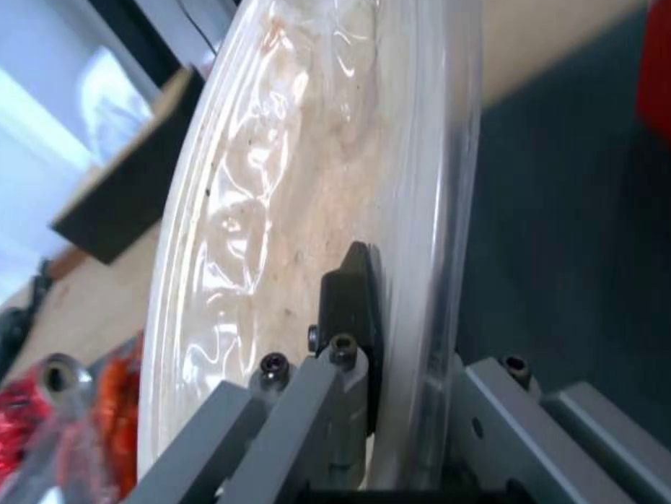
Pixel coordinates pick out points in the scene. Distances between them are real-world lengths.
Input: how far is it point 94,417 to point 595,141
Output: Just about 347 millimeters.
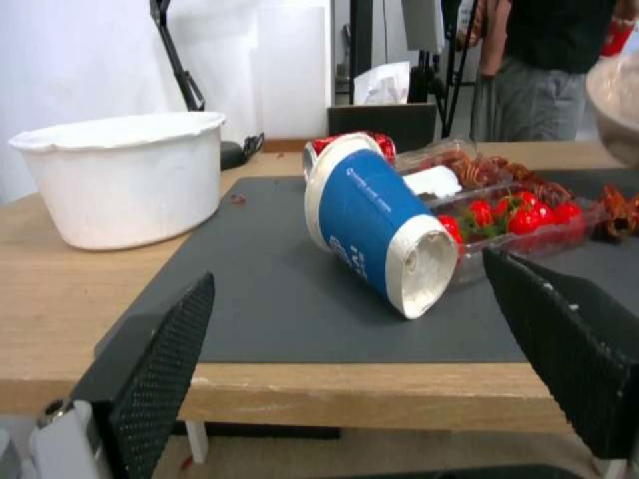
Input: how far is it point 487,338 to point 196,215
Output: Just about 320 millimeters.
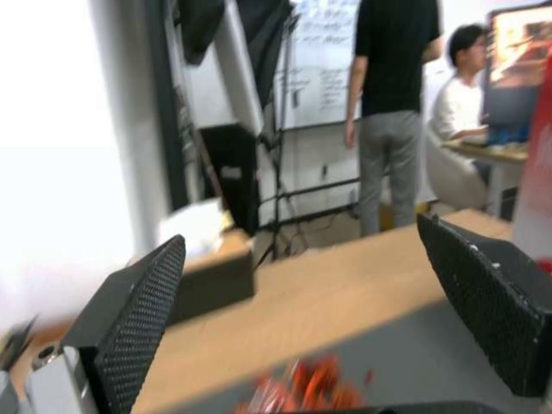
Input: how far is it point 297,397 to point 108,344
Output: Just about 324 millimeters.
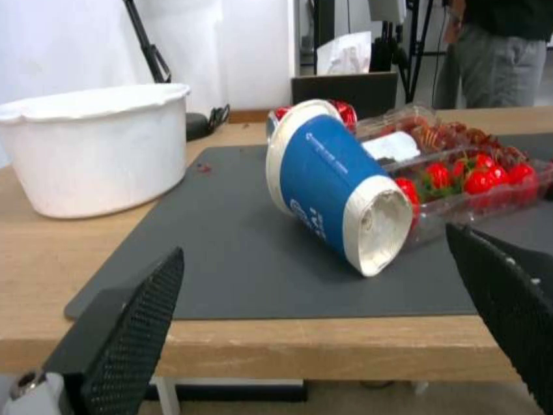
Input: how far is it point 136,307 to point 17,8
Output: Just about 997 millimeters.
